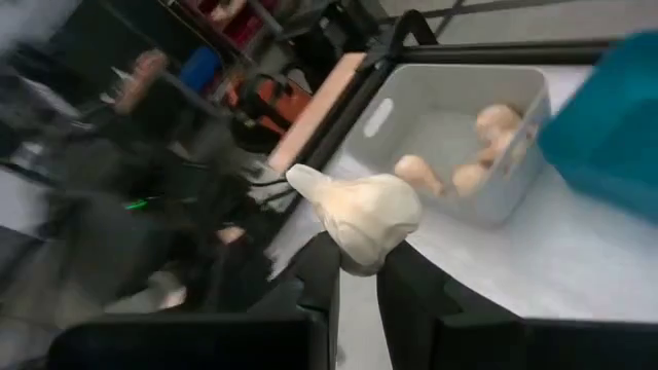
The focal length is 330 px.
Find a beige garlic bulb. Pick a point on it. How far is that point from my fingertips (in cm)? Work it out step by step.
Where the fingertips would meet: at (361, 244), depth ~ 10.9 cm
Beige garlic bulb: at (414, 171), depth ~ 38.2 cm
Ahead = object depth - fingertip depth = 38.2 - 10.9 = 27.3 cm
Right of the fingertips ~ 8.7 cm
Down from the fingertips ~ -3.7 cm
Total distance = sqrt(ahead**2 + right**2 + down**2) = sqrt(27.3**2 + 8.7**2 + (-3.7)**2) = 28.9 cm
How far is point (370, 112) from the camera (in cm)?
42.6
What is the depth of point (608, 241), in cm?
26.2
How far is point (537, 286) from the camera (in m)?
0.28
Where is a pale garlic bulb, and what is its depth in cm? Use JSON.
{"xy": [368, 209], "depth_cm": 8.7}
